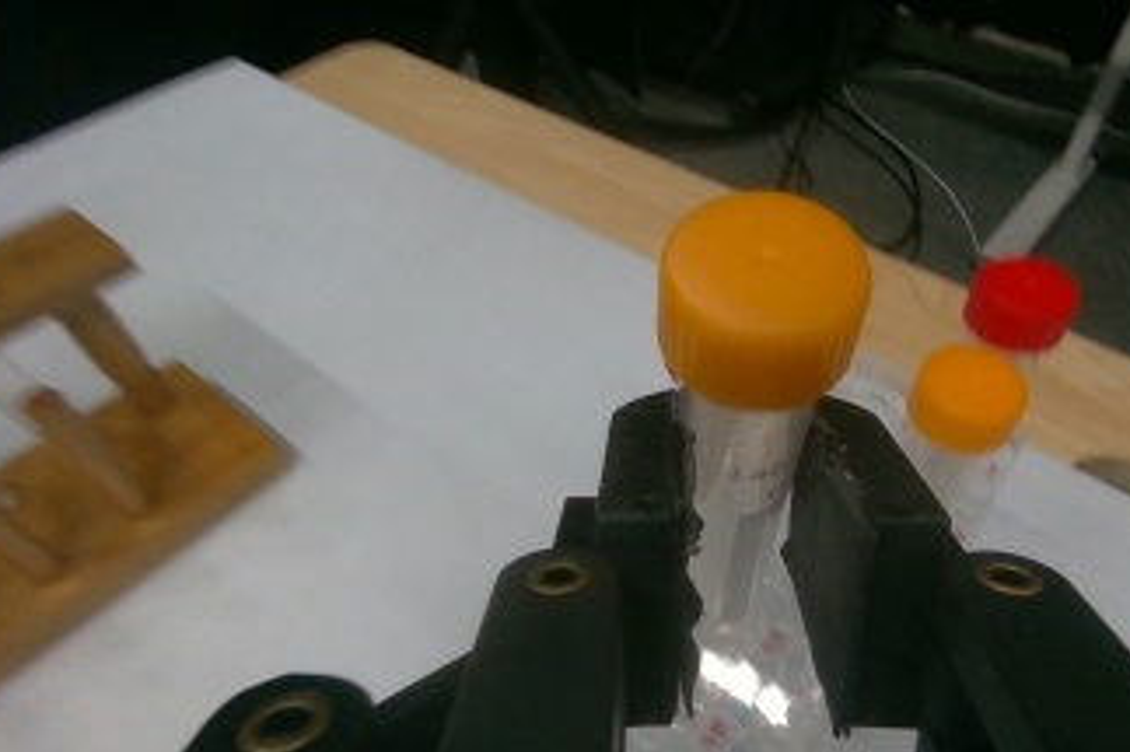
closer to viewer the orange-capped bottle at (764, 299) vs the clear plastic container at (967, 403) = the orange-capped bottle
